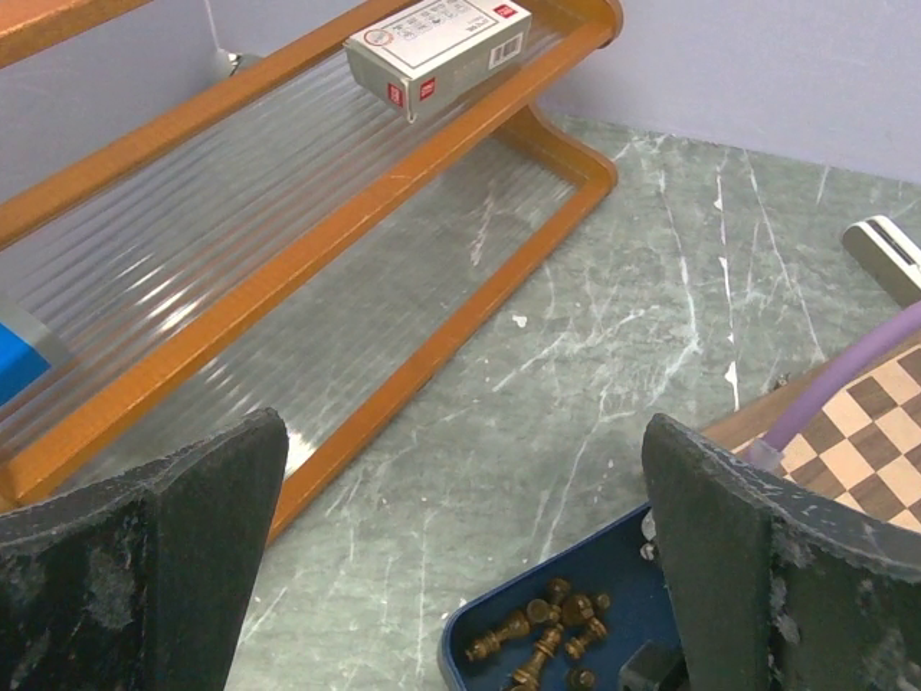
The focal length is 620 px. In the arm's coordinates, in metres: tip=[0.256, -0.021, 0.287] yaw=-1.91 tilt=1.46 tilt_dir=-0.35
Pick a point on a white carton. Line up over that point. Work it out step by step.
White carton: at (432, 51)
Going straight down, the gripper lands at: (419, 620)
Gap right in the image ≈ -0.020 m, after correcting for the viewing angle (in raw pixels, the point is right of the landing spot)
Gap up in the image ≈ 0.286 m
Image right, in the arm's axes = (cos(yaw), sin(yaw)) = (cos(-1.91), sin(-1.91)) = (-0.333, -0.943)
Image up, in the arm's axes = (-sin(yaw), cos(yaw)) = (0.943, -0.333)
Move = gap right · image right + gap up · image up = -0.020 · (-0.333, -0.943) + 0.286 · (0.943, -0.333) = (0.276, -0.076) m
Target = tip + move = (0.256, -0.021) + (0.276, -0.076) = (0.532, -0.097) m
Distance to move = √(0.276² + (-0.076)²) = 0.286 m
Lined up to begin with (within 0.02 m)? 0.286 ≥ 0.02, so no
